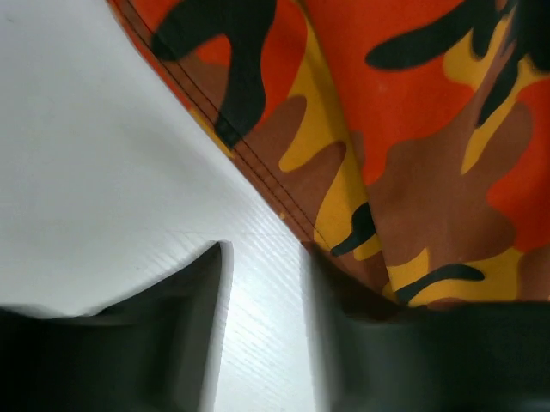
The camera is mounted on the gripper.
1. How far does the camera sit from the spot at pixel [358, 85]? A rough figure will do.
16 centimeters
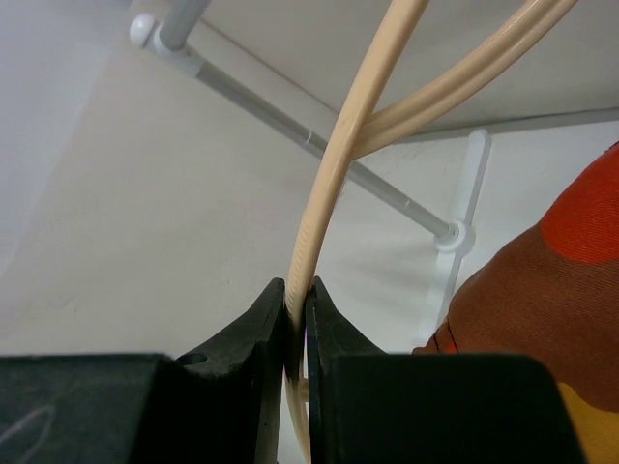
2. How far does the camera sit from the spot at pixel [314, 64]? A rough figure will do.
72 centimeters
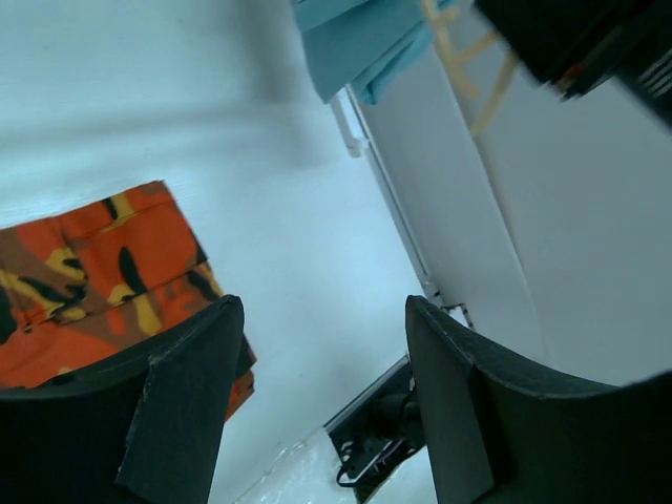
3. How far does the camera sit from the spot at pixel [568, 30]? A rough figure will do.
25 centimeters
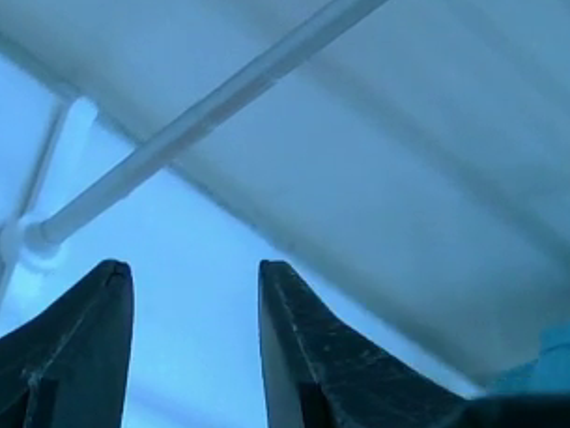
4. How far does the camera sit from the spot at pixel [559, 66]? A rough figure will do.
70 centimeters
